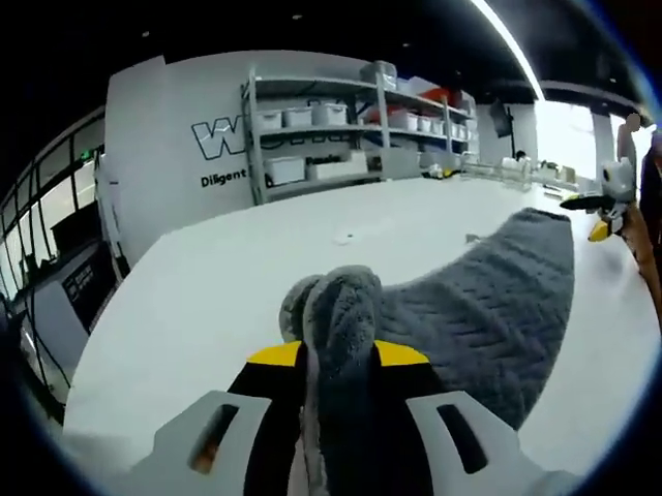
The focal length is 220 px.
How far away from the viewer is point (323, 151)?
104.68 inches

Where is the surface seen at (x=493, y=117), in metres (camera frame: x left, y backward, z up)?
(-1.720, -1.596, 1.415)

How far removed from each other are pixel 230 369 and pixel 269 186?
217.3 cm

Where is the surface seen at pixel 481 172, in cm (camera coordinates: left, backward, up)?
(-95.5, -114.5, 49.4)

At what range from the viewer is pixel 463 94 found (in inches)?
135.93

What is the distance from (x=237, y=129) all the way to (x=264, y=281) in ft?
8.05

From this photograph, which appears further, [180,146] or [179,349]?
[180,146]

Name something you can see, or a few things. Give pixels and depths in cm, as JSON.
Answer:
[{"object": "towel", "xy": [476, 300], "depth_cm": 17.2}]

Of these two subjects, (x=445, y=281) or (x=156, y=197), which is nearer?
(x=445, y=281)

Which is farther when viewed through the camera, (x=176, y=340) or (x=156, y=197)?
(x=156, y=197)

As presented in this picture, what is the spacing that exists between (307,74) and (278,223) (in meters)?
2.79

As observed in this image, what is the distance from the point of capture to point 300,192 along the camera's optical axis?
2.60m

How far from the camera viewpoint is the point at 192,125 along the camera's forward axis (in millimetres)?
1735

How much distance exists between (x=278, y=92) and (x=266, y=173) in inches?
39.67

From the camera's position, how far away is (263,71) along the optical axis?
193.8 centimetres

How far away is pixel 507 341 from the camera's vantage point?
0.12m

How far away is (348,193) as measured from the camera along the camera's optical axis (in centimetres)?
84.4

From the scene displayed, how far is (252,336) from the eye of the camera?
181mm
